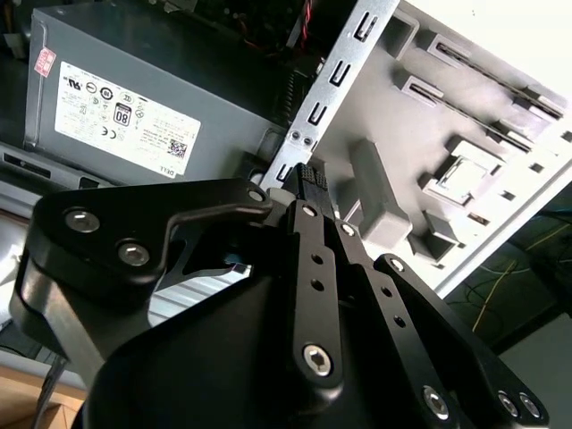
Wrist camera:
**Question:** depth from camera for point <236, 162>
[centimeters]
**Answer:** ~21.1cm.

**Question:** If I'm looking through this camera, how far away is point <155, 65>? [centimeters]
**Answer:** ~18.4cm.

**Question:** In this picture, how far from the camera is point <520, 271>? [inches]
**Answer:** ~59.8in.

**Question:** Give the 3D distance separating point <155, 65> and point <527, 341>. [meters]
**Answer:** ~2.116m.

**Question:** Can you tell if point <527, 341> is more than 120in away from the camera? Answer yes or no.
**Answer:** No.

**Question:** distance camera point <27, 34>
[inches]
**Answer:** ~12.3in.

